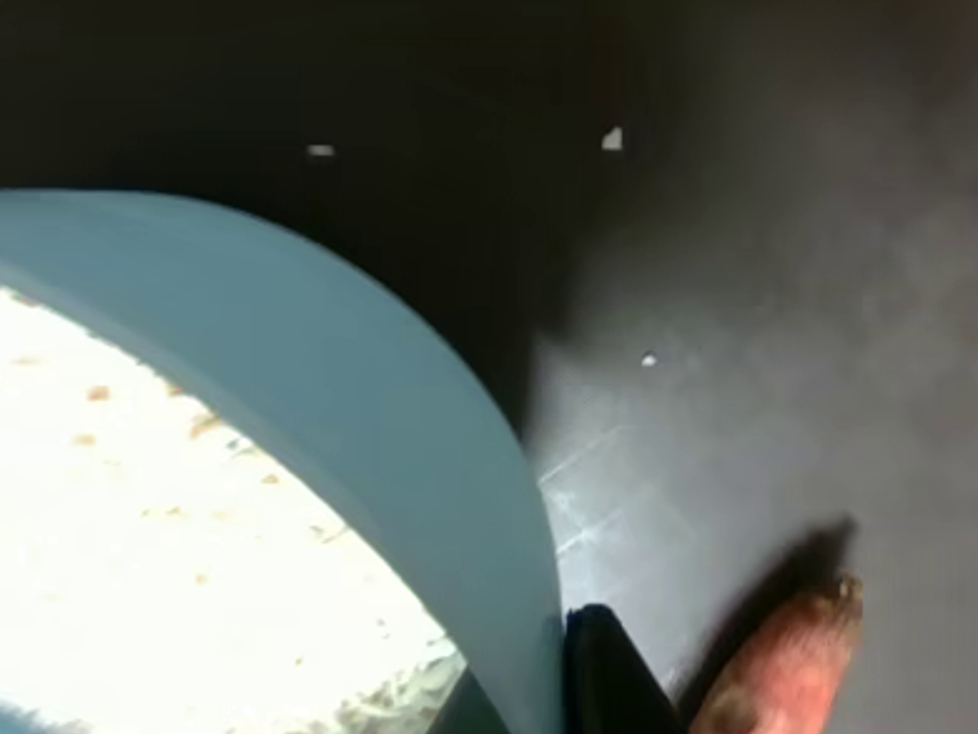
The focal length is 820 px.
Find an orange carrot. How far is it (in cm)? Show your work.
Pixel: (768, 702)
Opposite edges: (734, 657), (830, 706)
Span in pixels = √((830 - 734)² + (706 - 657)²) = 108 px
Actual span ≈ 1.7 cm
Depth = focal length · actual span / span in pixels = 820 · 1.7 / 108 = 12.9 cm
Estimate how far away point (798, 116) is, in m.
0.11
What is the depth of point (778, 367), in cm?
12.4
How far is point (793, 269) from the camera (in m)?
0.12
